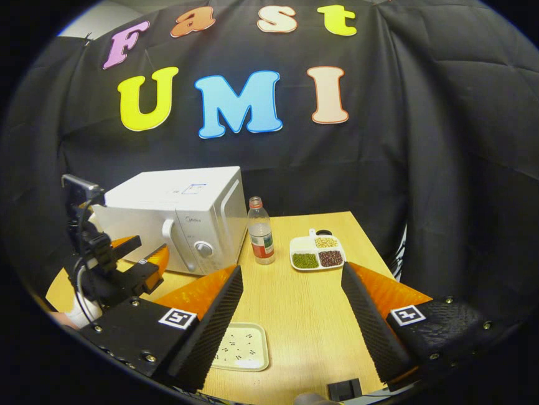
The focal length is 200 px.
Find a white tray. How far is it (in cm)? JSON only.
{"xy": [304, 243], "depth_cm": 58.6}
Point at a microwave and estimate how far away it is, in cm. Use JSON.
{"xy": [179, 207], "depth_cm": 36.0}
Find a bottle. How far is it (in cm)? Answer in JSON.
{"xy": [259, 228], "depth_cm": 47.3}
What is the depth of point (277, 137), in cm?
77.0
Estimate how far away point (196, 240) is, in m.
0.386
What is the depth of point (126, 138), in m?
0.651
